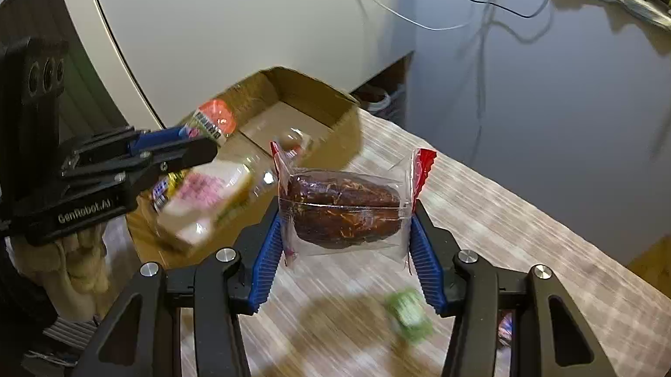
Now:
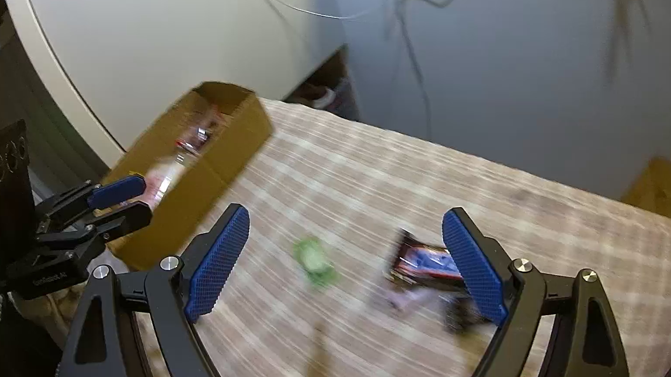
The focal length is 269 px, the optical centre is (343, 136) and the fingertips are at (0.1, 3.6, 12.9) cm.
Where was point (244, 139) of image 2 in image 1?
[333, 156]
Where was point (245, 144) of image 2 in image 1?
[333, 161]
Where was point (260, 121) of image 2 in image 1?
[354, 136]
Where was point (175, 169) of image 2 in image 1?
[241, 172]
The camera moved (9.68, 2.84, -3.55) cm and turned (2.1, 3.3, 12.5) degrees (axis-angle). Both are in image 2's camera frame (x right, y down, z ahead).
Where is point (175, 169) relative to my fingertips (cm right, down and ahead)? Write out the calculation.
Same point in image 1: (241, 172)
Lens distortion: too large to triangulate
Estimated depth ≈ 27.6 cm
Right of the camera ≈ -20.2 cm
Down from the camera ≈ 4.0 cm
Offset = (right, down, depth) − fingertips = (-20.2, 4.0, 27.6) − (0.1, 3.6, 12.9) = (-20.3, 0.4, 14.7) cm
Between the fingers? no
